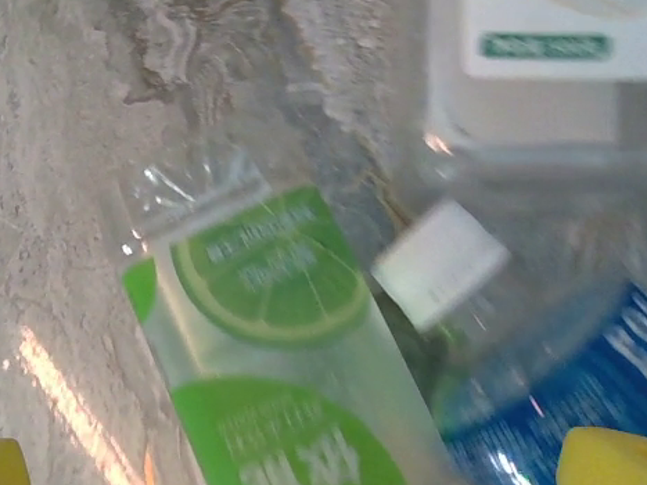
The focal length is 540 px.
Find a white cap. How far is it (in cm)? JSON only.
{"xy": [441, 261], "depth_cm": 13.2}
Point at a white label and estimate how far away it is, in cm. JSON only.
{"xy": [577, 4], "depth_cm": 12.8}
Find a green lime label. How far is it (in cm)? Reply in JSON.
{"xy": [273, 394], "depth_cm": 12.1}
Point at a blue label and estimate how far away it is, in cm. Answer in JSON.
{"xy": [618, 365], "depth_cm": 11.3}
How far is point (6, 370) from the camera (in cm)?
18.4
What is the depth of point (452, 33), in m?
0.13
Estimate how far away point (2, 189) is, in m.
0.19
